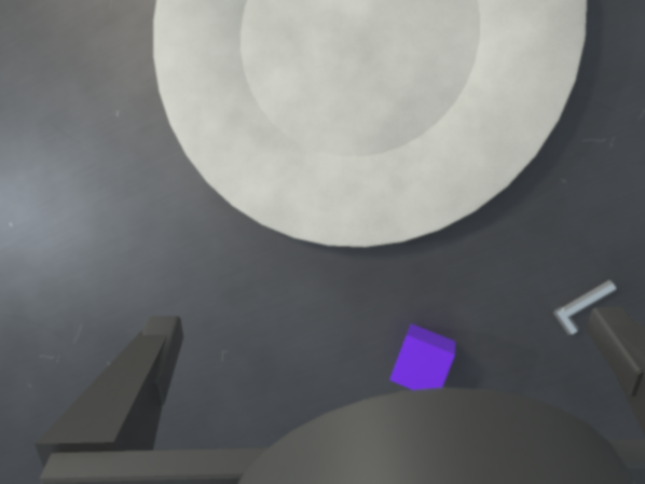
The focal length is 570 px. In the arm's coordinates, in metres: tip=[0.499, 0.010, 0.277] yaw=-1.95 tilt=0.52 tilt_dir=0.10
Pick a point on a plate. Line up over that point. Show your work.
Plate: at (365, 87)
Spot straight below the gripper: (428, 246)
Gap right in the image ≈ -0.037 m
Gap up in the image ≈ 0.096 m
Image right, in the arm's axes = (cos(yaw), sin(yaw)) = (cos(-1.95), sin(-1.95)) = (-0.370, -0.929)
Image up, in the arm's axes = (-sin(yaw), cos(yaw)) = (0.929, -0.370)
Move = gap right * image right + gap up * image up = -0.037 * (-0.370, -0.929) + 0.096 * (0.929, -0.370) = (0.103, -0.001) m
Target = tip + move = (0.499, 0.010) + (0.103, -0.001) = (0.602, 0.009) m
Length of the move = sqrt(0.103^2 + (-0.001)^2) = 0.103 m
Lined up before moving (within 0.02 m)? 0.103 >= 0.02, so no
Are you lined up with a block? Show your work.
Block: at (423, 359)
Spot straight below the gripper: (428, 246)
Gap right in the image ≈ -0.001 m
Gap up in the image ≈ -0.060 m
Image right, in the arm's axes = (cos(yaw), sin(yaw)) = (cos(-1.95), sin(-1.95)) = (-0.370, -0.929)
Image up, in the arm's axes = (-sin(yaw), cos(yaw)) = (0.929, -0.370)
Move = gap right * image right + gap up * image up = -0.001 * (-0.370, -0.929) + (-0.060) * (0.929, -0.370) = (-0.055, 0.023) m
Target = tip + move = (0.499, 0.010) + (-0.055, 0.023) = (0.444, 0.033) m
Length of the move = sqrt((-0.055)^2 + 0.023^2) = 0.060 m
Lined up (within 0.02 m)? 0.060 >= 0.02, so no
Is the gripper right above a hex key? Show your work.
Hex key: at (580, 305)
Spot straight below the gripper: (428, 246)
Gap right in the image ≈ 0.084 m
Gap up in the image ≈ -0.031 m
Image right, in the arm's axes = (cos(yaw), sin(yaw)) = (cos(-1.95), sin(-1.95)) = (-0.370, -0.929)
Image up, in the arm's axes = (-sin(yaw), cos(yaw)) = (0.929, -0.370)
Move = gap right * image right + gap up * image up = 0.084 * (-0.370, -0.929) + (-0.031) * (0.929, -0.370) = (-0.060, -0.067) m
Target = tip + move = (0.499, 0.010) + (-0.060, -0.067) = (0.439, -0.057) m
Length of the move = sqrt((-0.060)^2 + (-0.067)^2) = 0.090 m
Lined up (within 0.02 m)? 0.090 >= 0.02, so no
